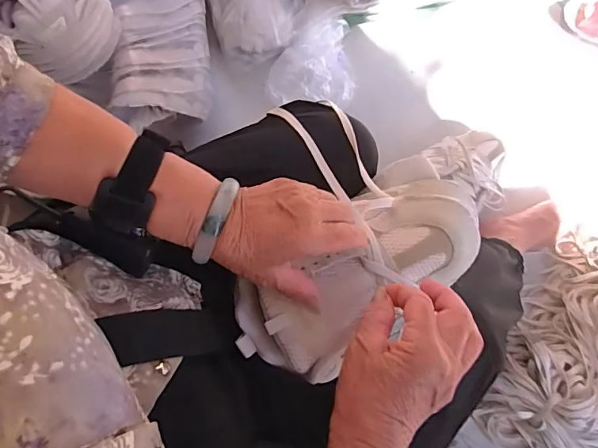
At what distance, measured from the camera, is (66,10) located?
21.96 inches

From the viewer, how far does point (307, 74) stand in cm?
75.9

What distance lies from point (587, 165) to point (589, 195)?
0.06 meters

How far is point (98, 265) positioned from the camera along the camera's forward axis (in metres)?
0.32

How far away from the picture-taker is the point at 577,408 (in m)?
0.69

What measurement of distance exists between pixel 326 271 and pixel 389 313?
0.07m

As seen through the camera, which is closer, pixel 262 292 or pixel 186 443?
pixel 186 443

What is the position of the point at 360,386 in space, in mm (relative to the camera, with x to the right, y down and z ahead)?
(38, 100, 301)

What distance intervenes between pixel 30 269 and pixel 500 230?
0.73 meters

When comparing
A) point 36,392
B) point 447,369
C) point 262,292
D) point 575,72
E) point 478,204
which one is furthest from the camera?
point 575,72

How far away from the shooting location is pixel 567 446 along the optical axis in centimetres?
71.4

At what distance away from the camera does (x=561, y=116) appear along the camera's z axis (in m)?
0.90

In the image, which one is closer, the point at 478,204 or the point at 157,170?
the point at 157,170

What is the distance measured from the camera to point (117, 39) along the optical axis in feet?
2.27

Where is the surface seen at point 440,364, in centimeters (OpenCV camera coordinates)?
(8.7, 8.5, 29.9)

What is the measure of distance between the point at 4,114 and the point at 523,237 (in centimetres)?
73.2

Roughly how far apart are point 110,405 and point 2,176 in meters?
0.16

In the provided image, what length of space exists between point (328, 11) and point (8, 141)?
66.6 centimetres

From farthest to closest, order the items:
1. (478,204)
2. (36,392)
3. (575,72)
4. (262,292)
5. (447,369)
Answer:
(575,72), (478,204), (262,292), (447,369), (36,392)

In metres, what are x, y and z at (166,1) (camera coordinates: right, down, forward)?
(-0.234, -0.393, 0.772)

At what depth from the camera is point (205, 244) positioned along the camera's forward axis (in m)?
0.33

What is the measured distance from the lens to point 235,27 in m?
0.80

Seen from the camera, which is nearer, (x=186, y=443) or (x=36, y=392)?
(x=36, y=392)
